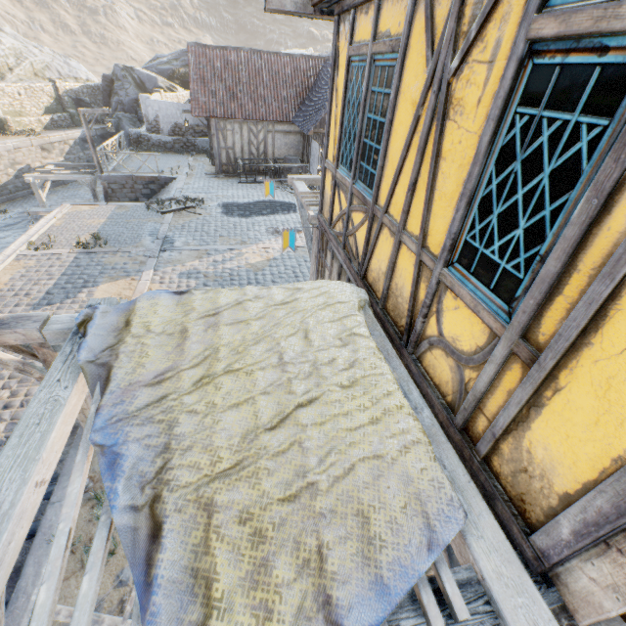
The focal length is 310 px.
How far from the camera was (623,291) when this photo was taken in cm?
130

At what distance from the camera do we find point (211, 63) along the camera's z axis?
676 inches

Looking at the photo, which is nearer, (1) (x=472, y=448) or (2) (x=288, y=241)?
(1) (x=472, y=448)

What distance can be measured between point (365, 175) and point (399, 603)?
3831 mm

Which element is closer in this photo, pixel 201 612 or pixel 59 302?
pixel 201 612

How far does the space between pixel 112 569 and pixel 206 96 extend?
1992 centimetres

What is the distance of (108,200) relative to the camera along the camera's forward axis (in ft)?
58.3

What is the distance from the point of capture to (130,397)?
234 centimetres

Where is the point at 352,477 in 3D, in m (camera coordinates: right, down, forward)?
(0.25, 1.05, 1.99)

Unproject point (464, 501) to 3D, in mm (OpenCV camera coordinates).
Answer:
(969, 1208, 2008)

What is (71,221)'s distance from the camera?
12.1m

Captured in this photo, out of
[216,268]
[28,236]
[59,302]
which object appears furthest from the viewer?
[28,236]

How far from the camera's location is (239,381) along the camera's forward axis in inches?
100.0

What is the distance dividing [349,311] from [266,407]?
4.78 feet

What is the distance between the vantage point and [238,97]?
17172mm

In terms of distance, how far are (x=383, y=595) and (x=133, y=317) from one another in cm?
296

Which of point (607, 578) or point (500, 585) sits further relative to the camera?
point (500, 585)

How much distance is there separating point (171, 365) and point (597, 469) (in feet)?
9.15

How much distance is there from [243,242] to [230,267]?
1950 mm

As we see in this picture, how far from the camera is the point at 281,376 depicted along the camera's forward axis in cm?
262

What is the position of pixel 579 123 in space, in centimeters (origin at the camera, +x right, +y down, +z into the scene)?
(121, -86, 142)

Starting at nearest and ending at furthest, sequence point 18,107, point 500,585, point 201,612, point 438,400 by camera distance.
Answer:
point 201,612 → point 500,585 → point 438,400 → point 18,107

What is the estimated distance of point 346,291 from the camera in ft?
12.2
